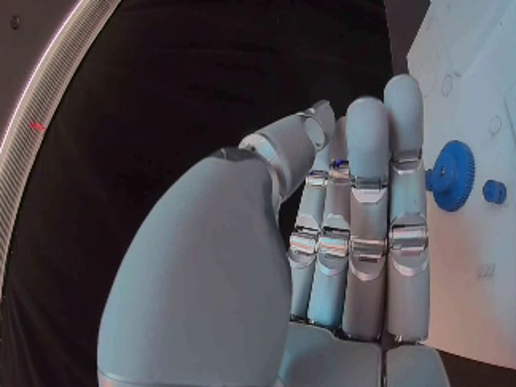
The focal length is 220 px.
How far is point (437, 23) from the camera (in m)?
0.215
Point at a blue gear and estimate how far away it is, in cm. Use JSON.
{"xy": [453, 177], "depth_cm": 16.3}
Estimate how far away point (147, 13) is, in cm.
99.9
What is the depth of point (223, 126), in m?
0.698
